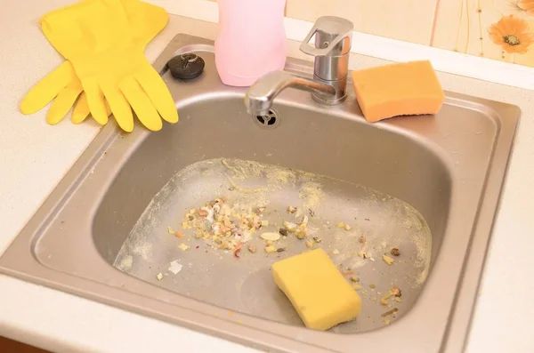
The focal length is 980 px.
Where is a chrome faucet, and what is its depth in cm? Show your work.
Location: (322, 70)
Edge pixels: (249, 113), (353, 27)
Size in the image = sqrt((353 - 249)^2 + (113 - 27)^2) = 135 px
Physical size ≈ 14.9 cm
Distance = focal length * physical size / size in the image = 980 * 14.9 / 135 = 108.2 cm
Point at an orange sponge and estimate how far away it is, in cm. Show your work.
Location: (398, 90)
Edge pixels: (355, 92), (441, 89)
Size in the image = sqrt((441 - 355)^2 + (92 - 89)^2) = 86 px
Physical size ≈ 9.8 cm
Distance = focal length * physical size / size in the image = 980 * 9.8 / 86 = 111.7 cm
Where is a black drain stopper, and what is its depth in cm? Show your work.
Location: (186, 66)
Edge pixels: (167, 67), (205, 64)
Size in the image = sqrt((205 - 167)^2 + (67 - 64)^2) = 38 px
Physical size ≈ 4.5 cm
Distance = focal length * physical size / size in the image = 980 * 4.5 / 38 = 116.1 cm
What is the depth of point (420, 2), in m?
1.154
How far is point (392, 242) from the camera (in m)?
1.122
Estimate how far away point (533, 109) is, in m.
1.129
